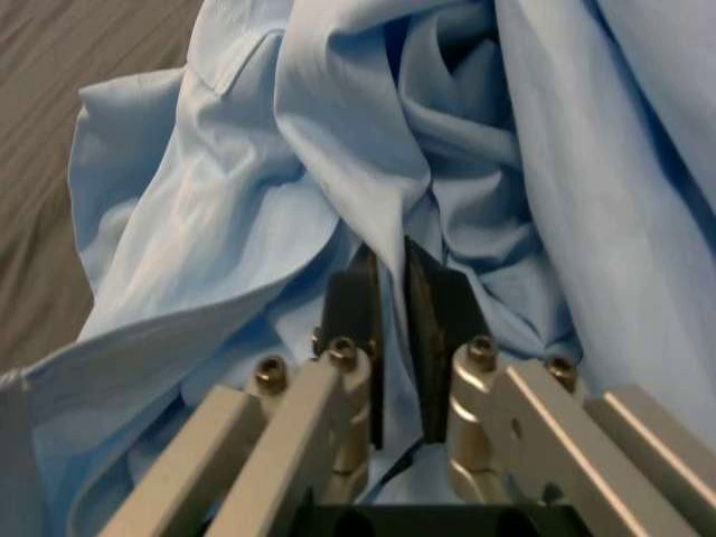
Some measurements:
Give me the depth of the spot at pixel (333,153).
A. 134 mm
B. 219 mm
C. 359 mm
A. 134 mm
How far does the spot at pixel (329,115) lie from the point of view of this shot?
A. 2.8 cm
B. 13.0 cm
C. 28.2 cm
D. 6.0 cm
B. 13.0 cm
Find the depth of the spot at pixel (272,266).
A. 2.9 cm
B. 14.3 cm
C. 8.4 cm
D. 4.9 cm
B. 14.3 cm
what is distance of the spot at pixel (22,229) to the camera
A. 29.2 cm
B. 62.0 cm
A. 29.2 cm
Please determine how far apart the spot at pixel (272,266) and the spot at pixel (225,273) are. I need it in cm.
2.2 cm
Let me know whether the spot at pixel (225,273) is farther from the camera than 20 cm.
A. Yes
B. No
B. No
